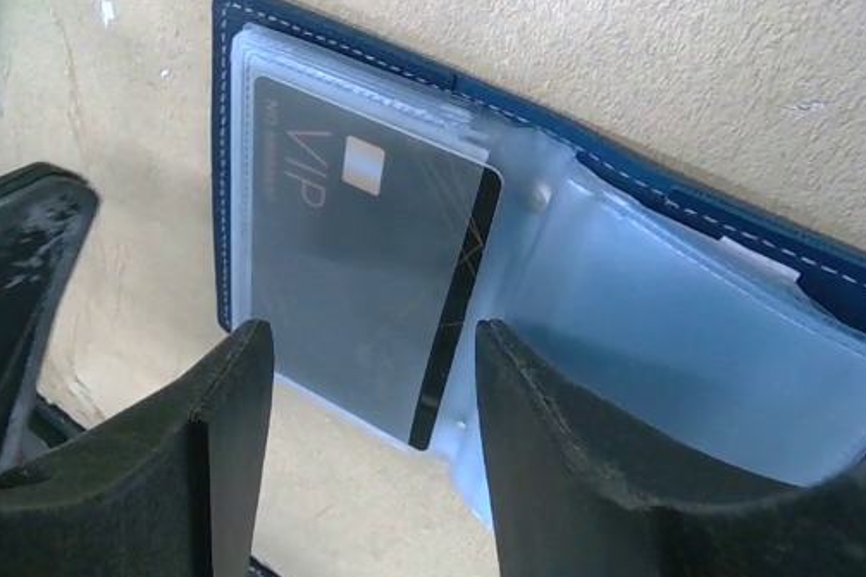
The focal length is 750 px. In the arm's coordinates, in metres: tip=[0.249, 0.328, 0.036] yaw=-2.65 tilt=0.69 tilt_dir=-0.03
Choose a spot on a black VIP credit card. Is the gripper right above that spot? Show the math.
Black VIP credit card: at (374, 205)
Where the gripper would land: (410, 300)
Offset right in the picture ≈ -0.008 m
Offset up in the picture ≈ 0.021 m
Picture right, in the arm's axes = (cos(yaw), sin(yaw)) = (cos(-2.65), sin(-2.65)) = (-0.882, -0.472)
Picture up, in the arm's axes = (-sin(yaw), cos(yaw)) = (0.472, -0.882)
Move = offset right × picture right + offset up × picture up = -0.008 × (-0.882, -0.472) + 0.021 × (0.472, -0.882) = (0.017, -0.015) m
New position = tip + move = (0.249, 0.328) + (0.017, -0.015) = (0.266, 0.313) m
Distance to move = √(0.017² + (-0.015)²) = 0.023 m
Lined up (within 0.02 m)? 0.023 ≥ 0.02, so no
